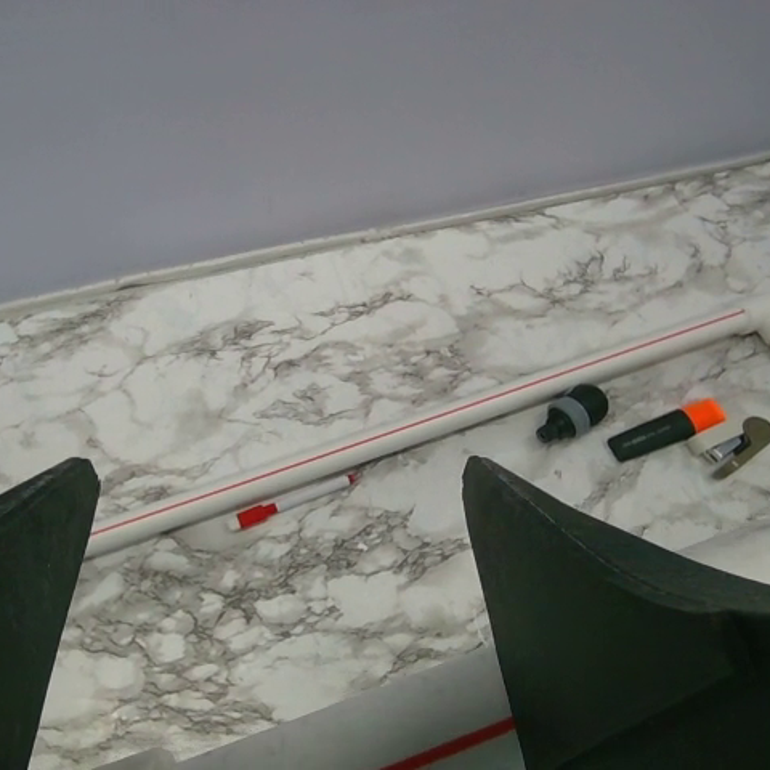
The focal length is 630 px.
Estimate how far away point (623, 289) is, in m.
0.634
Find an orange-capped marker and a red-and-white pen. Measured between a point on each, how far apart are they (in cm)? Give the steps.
Orange-capped marker: pixel (672, 429), depth ≈ 54.9 cm
Red-and-white pen: pixel (259, 514), depth ≈ 52.5 cm
Gap in the image plane ≈ 36.9 cm
Depth gap = 54.9 − 52.5 = 2.4 cm
Straight-line distance = √(gap in the image plane² + depth gap²) = √(36.9² + 2.4²) = 37.0 cm
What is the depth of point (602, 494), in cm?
54.0
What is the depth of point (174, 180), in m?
0.557
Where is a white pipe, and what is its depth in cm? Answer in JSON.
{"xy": [761, 313], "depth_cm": 59.0}
